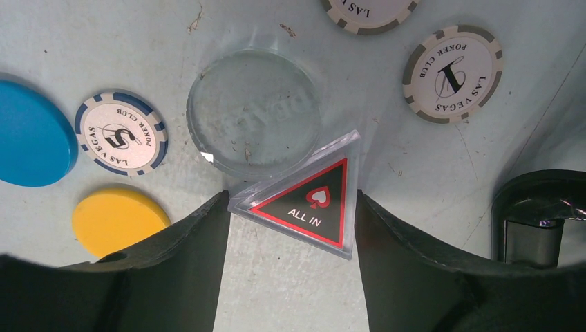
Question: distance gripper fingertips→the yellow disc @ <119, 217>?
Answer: 9.0 cm

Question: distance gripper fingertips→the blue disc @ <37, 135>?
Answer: 11.9 cm

